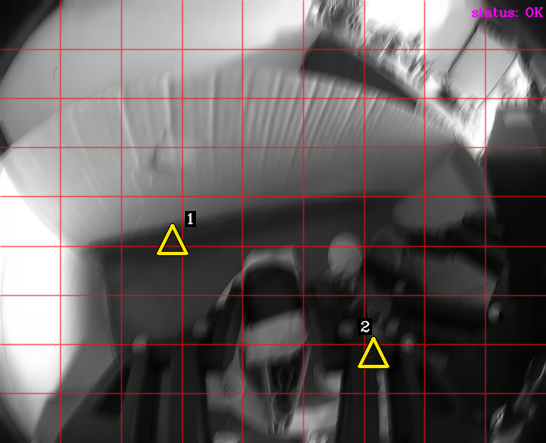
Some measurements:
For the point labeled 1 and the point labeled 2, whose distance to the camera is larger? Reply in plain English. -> As for the point labeled 1 and the point labeled 2, the farther away is the point labeled 1.
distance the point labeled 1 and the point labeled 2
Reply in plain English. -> The estimated distance from the point labeled 2 to the point labeled 1 is 0.115 m.
